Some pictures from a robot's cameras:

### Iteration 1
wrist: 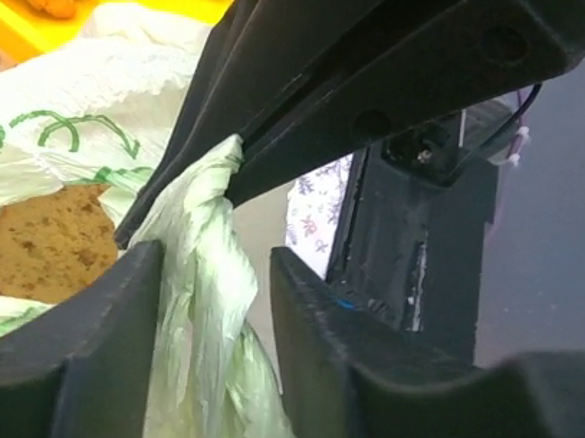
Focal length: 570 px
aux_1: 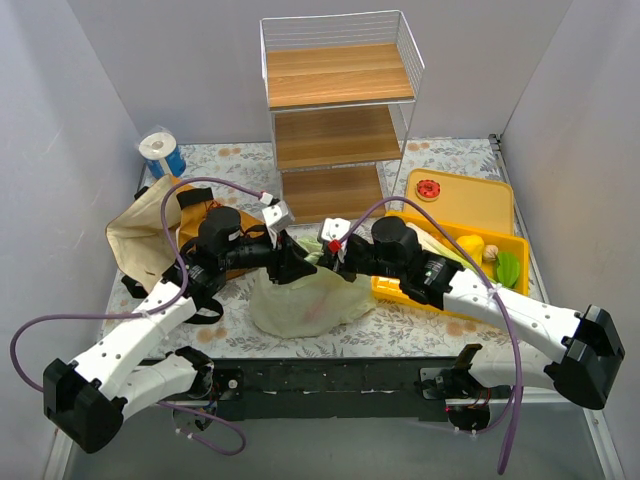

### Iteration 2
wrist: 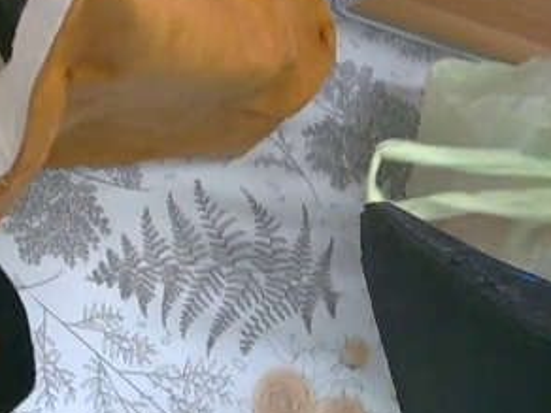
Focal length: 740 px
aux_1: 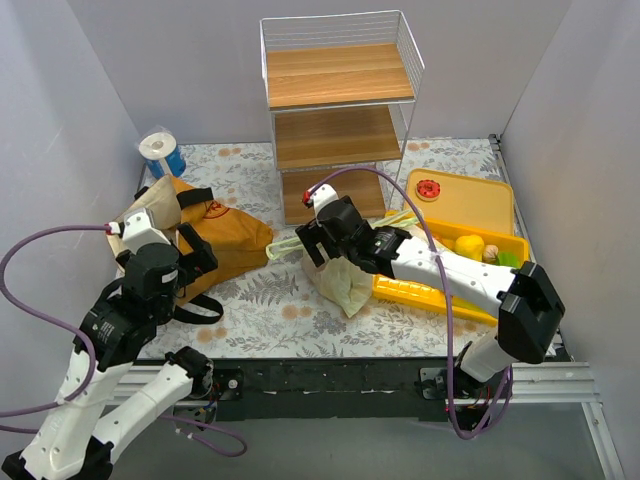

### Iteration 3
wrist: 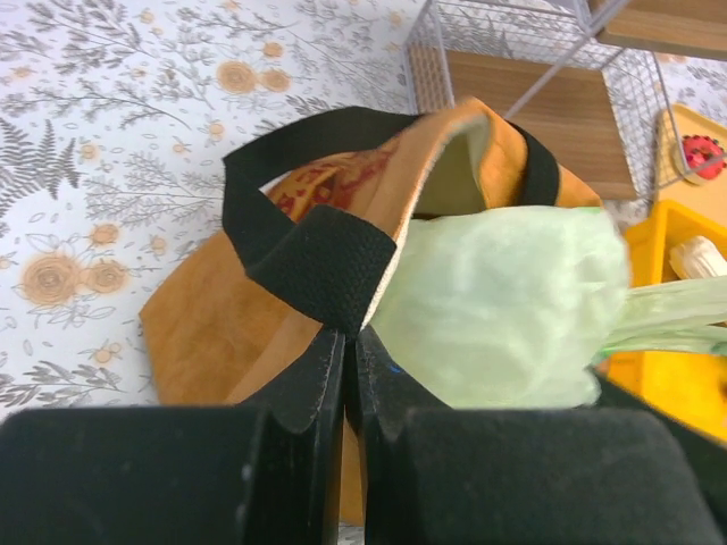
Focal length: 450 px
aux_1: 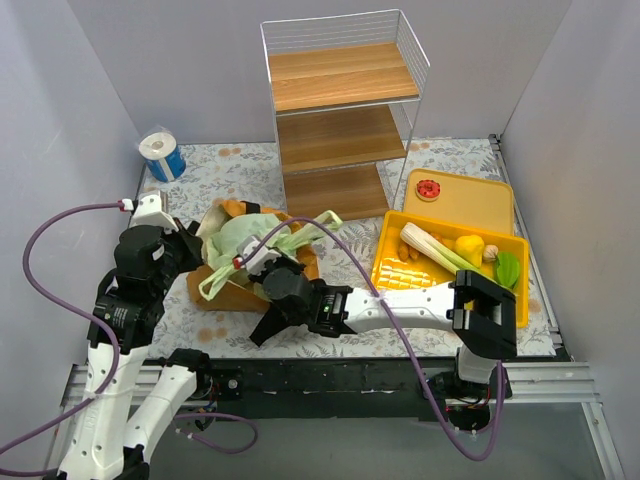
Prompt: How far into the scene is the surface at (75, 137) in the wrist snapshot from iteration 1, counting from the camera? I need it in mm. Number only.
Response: 175

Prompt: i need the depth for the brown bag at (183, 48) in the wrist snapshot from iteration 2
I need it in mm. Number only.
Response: 230

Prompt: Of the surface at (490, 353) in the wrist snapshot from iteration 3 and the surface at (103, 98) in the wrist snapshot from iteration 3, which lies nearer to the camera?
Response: surface at (490, 353) in the wrist snapshot from iteration 3

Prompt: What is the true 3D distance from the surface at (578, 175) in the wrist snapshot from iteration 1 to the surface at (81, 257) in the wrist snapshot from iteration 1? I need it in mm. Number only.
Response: 507

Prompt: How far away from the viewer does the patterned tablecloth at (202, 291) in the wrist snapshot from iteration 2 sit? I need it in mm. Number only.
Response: 438

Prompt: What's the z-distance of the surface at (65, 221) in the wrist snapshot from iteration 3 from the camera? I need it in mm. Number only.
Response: 383

